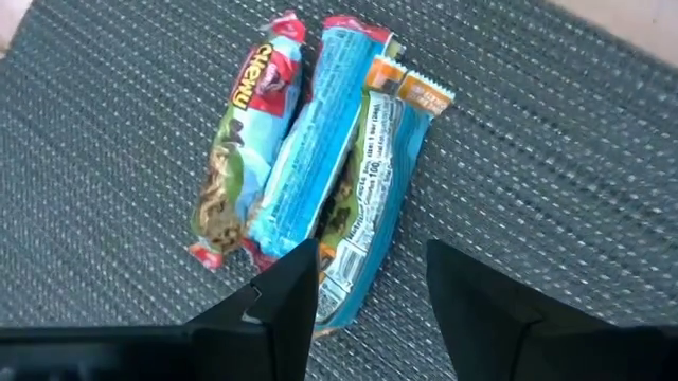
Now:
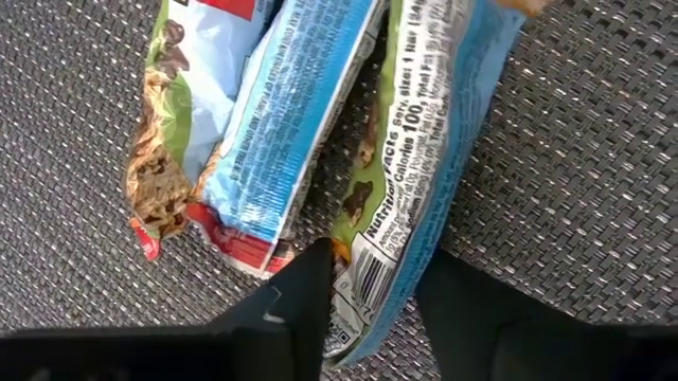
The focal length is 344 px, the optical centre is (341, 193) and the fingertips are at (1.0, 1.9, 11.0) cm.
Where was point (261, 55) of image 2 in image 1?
[291, 142]
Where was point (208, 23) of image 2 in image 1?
[258, 121]
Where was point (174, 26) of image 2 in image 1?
[236, 122]
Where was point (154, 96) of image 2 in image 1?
[219, 163]
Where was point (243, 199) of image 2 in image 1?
[277, 235]
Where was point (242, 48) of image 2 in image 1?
[277, 134]
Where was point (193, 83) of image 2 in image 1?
[244, 154]
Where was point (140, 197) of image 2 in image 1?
[209, 227]
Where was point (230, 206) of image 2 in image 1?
[268, 240]
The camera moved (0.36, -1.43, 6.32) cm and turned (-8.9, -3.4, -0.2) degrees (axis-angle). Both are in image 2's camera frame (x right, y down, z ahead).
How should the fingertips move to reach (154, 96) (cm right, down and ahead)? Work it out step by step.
In image 1: (219, 163)
Lens distortion: small
Corrected for the turn = (219, 163) rotated by (8.9, 3.4, 0.2) degrees = (239, 109)
Disparity in x = 239 − 154 = 85 px
Pixels from centre = 239 − 341 = -102 px
Depth = (focal length × move right − pixels from centre × move ahead) / disparity = (344 × 0.36 − (-102) × 6.32) / 85 = (123.84 − (-644.64)) / 85 = 768.48 / 85 = 9.0 cm
Right of the camera = (x − centre x) × depth / focal length = (154 − 341) × 9.0 / 344 = -4.9 cm
Down from the camera = (y − centre y) × depth / focal length = (96 − 193) × 9.0 / 344 = -2.5 cm
From the fingertips = (right, down, depth) − fingertips = (-4.9, -2.5, 9.0) − (1.0, 1.9, 11.0) = (-5.9, -4.4, -2.0) cm
Between the fingers? no
